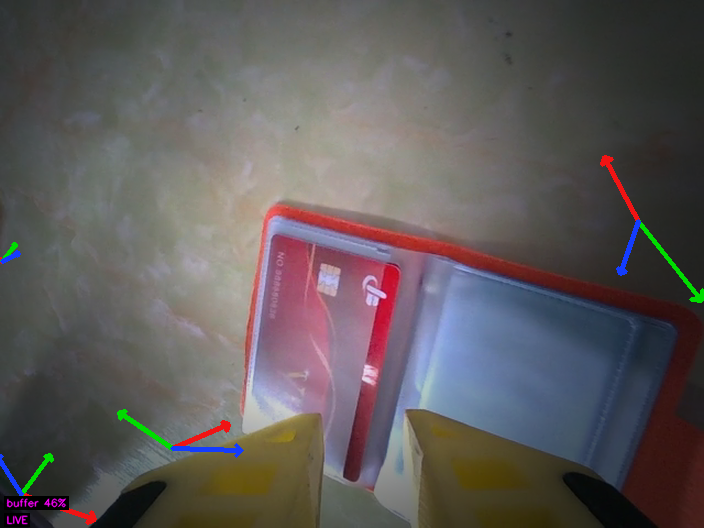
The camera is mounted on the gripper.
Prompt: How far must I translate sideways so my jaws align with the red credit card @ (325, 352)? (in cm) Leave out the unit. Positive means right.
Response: -1.3

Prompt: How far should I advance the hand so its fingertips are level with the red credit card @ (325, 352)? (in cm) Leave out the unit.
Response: 6.4

